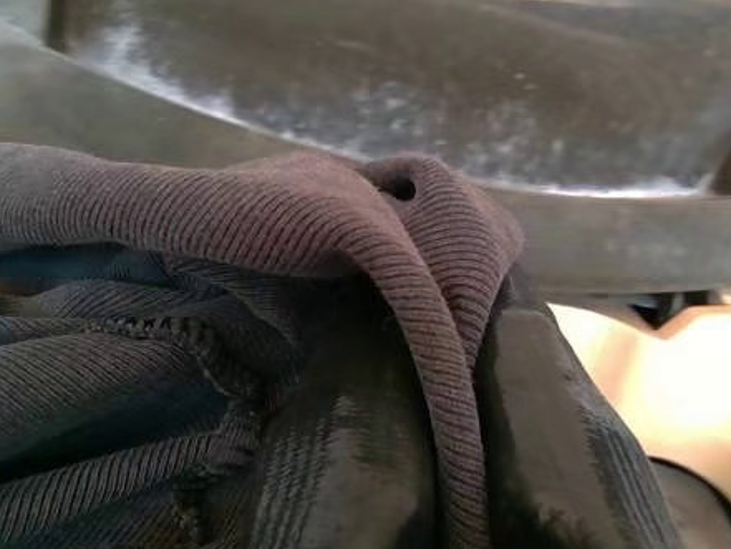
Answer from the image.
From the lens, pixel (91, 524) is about 8 cm away.
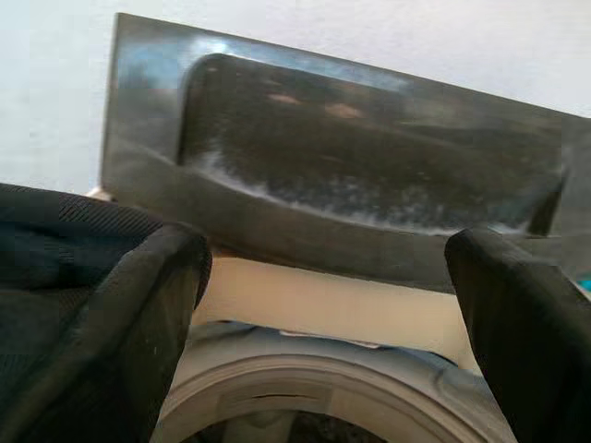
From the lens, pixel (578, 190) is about 34 cm away.
